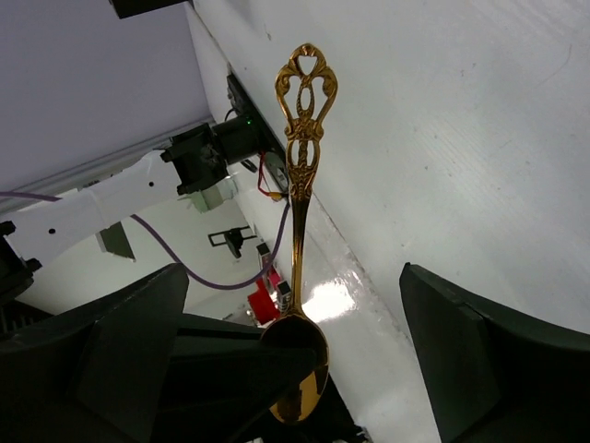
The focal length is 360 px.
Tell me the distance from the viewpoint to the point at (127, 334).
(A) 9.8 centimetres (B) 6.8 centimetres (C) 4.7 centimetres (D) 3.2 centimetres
A
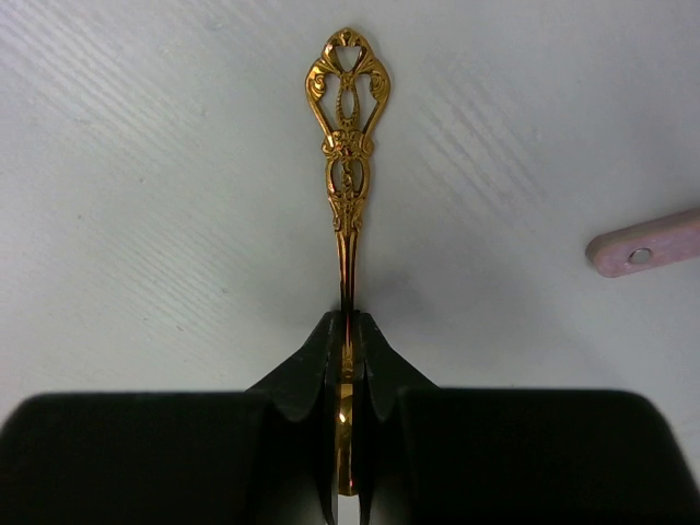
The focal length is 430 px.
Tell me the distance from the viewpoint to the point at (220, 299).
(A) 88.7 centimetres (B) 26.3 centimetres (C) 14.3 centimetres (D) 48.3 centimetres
C
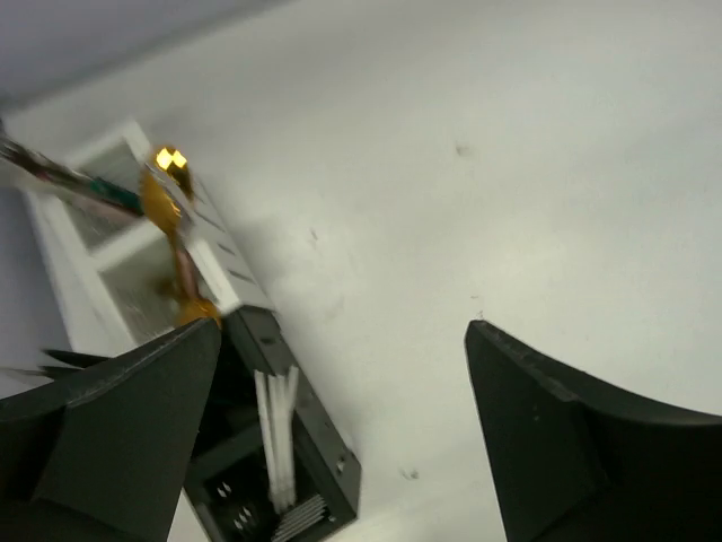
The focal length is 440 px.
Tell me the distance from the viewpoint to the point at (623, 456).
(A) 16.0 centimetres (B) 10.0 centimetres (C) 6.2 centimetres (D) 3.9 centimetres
C
